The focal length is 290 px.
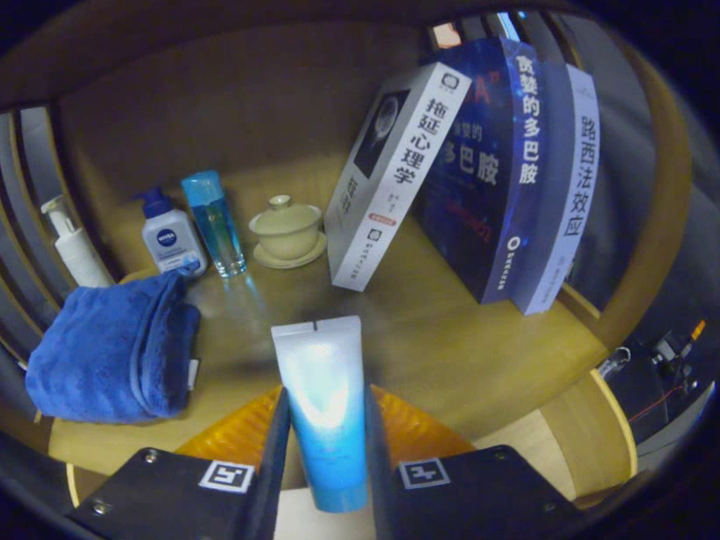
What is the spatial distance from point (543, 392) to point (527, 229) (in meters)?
0.143

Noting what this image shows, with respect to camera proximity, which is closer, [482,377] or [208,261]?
[482,377]

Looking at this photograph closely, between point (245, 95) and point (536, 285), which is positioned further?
point (245, 95)

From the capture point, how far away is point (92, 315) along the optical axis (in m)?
0.174

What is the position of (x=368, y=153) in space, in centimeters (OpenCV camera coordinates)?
(1.1, -13.4, 26.8)

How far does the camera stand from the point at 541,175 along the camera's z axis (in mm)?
172

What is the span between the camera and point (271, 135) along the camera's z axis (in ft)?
1.009

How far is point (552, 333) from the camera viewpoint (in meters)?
0.207

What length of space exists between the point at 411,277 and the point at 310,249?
11.4 cm

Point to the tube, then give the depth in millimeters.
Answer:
[323,403], 119 millimeters

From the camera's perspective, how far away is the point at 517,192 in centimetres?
18.1

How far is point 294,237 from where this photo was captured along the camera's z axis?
0.929 feet

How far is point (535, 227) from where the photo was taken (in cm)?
19.8

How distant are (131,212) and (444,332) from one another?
1.349ft

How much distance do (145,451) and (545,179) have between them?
276 millimetres

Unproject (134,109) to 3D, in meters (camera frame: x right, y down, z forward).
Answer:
(-0.268, -0.237, 0.214)

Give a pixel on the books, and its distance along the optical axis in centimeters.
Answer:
(490, 174), 19.9 centimeters

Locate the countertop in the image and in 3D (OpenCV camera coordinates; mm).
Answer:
[463,340], at (84, 64, 215)

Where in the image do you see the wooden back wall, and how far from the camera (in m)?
(253,103), 0.275 m

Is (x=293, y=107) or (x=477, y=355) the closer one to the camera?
(x=477, y=355)

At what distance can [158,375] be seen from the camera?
0.142 meters
